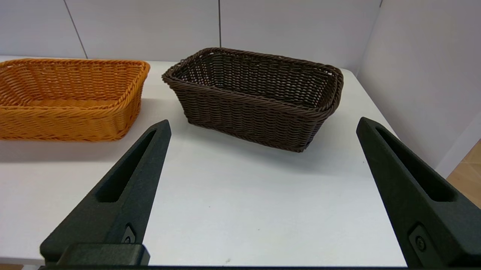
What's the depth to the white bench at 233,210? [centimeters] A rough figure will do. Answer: 30cm
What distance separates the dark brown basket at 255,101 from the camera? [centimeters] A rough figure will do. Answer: 34cm
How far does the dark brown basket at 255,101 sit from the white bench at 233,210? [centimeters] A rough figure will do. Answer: 15cm
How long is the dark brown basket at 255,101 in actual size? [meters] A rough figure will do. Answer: 0.27m
